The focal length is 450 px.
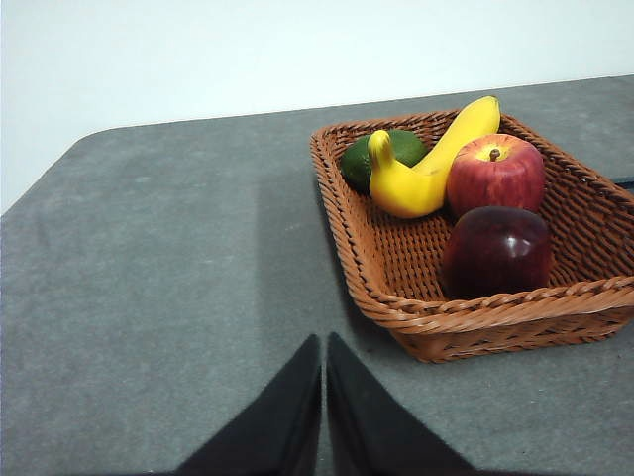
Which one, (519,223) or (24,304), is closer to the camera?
(519,223)

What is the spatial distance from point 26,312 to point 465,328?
1.003 feet

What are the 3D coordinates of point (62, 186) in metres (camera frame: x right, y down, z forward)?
(-0.296, -0.059, 0.512)

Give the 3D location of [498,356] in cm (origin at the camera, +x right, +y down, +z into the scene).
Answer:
(10.3, 7.0, 26.7)

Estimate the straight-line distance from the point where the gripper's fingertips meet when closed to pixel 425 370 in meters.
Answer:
0.16

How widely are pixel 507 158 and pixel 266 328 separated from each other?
0.21 m

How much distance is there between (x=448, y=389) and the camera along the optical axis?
0.819 feet

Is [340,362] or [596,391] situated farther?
[596,391]

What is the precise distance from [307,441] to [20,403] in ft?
0.80

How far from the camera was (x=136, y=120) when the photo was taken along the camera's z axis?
0.68m

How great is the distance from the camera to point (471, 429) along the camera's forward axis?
22.9 cm

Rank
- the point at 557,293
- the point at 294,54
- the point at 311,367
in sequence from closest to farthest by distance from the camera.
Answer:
the point at 311,367 < the point at 557,293 < the point at 294,54

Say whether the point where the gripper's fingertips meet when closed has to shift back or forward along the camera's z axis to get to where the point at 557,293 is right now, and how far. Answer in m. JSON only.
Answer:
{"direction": "forward", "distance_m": 0.094}

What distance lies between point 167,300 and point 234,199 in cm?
15.6

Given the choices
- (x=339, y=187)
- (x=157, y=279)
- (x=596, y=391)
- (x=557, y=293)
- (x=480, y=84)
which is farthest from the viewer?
(x=480, y=84)

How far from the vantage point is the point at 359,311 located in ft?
1.00

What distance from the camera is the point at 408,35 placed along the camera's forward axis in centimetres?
66.3

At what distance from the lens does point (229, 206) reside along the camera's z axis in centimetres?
44.7

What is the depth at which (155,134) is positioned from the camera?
0.65 metres

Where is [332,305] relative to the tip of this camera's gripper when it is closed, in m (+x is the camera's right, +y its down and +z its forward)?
(0.004, 0.017, 0.190)

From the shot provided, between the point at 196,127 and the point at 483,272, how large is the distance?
525 millimetres

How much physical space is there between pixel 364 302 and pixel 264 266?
6.00 inches

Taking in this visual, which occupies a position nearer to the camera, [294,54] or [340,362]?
[340,362]

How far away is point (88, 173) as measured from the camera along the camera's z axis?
542 millimetres

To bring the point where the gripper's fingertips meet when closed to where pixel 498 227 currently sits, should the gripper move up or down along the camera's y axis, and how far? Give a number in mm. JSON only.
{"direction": "up", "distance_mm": 36}

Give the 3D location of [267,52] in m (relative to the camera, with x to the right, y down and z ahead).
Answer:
(-0.082, -0.269, 0.650)

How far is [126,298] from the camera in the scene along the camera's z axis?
1.097ft
